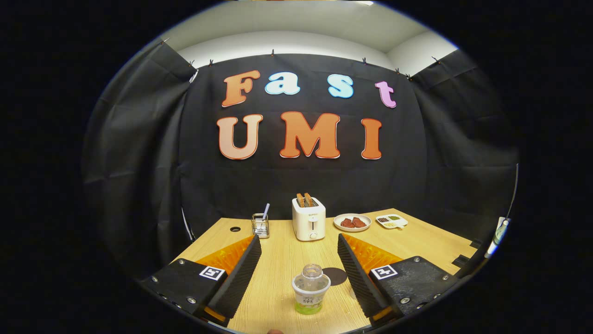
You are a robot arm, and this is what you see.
which one is more distant the dark coaster near (334, 276) or point (367, 208)
For the dark coaster near (334, 276) versus point (367, 208), the deeper object is point (367, 208).
what is distance of point (236, 136) to the camera
(in inches)
Judging by eye, point (236, 136) is 31.2 in from the camera.
Would you say point (273, 104) lies more than 20 in from where the camera is?
yes
How far is point (371, 124) from where the picture was taken (inches)?
Point (371, 124) is at a depth of 35.2 in.
What distance separates the dark coaster near (334, 276) from point (367, 208) (inches)?
Straight-line distance, the dark coaster near (334, 276) to point (367, 208): 27.0 in.
Point (250, 189): more than 72 in from the lens or not?
no
Depth of point (197, 202) from the viewer (inches)?
Point (197, 202) lies at roughly 30.0 in from the camera.
how far away is point (317, 196) from the camera in this shot
(in inches)
Point (317, 196) lies at roughly 33.8 in from the camera.
